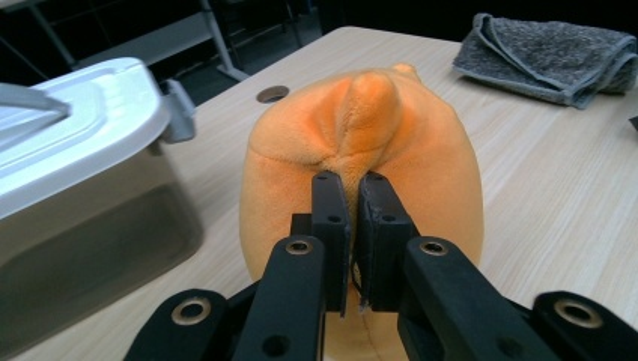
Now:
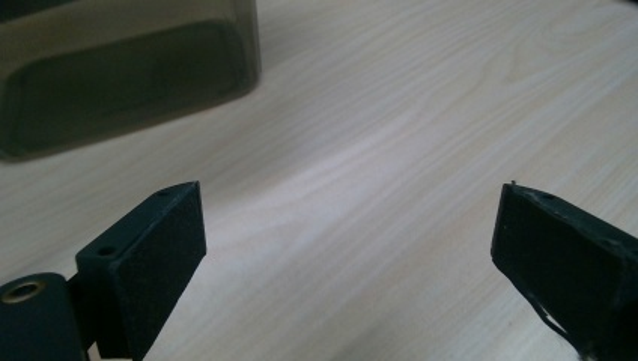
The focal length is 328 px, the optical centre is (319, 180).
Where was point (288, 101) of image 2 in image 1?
[228, 254]
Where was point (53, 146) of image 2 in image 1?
[21, 345]
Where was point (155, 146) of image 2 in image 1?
[113, 324]
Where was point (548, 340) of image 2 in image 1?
out of view
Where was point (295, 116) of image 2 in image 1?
[234, 268]
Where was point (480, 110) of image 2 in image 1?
hidden
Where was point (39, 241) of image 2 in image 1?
out of view
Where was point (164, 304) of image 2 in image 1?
on the gripper
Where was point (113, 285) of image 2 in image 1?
on the gripper
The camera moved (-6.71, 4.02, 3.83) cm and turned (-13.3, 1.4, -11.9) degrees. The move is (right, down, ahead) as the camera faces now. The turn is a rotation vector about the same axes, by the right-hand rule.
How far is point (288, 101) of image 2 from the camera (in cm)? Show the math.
Match in image 1: (228, 254)
Lens distortion: small
Without the rotation = (228, 254) rotated by (13.3, -1.4, 11.9) degrees = (216, 157)
Parallax in x = 216 − 288 = -72 px
Pixels from centre = 216 − 319 = -103 px
Depth = (focal length × move right − pixels from centre × move ahead) ÷ parallax = (328 × (-6.71) − (-103) × 3.83) ÷ (-72) = (-2200.88 − (-394.49)) ÷ (-72) = -1806.39 ÷ (-72) = 25.1 cm
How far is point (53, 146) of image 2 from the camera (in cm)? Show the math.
Match in image 1: (21, 345)
Lens distortion: small
Without the rotation = (21, 345) rotated by (13.3, -1.4, 11.9) degrees = (7, 200)
Parallax in y = 200 − 146 = 54 px
Pixels from centre = 200 − 180 = 20 px
Depth = (focal length × move down − pixels from centre × move ahead) ÷ parallax = (328 × 4.02 − 20 × 3.83) ÷ 54 = (1318.56 − 76.6) ÷ 54 = 1241.96 ÷ 54 = 23.0 cm
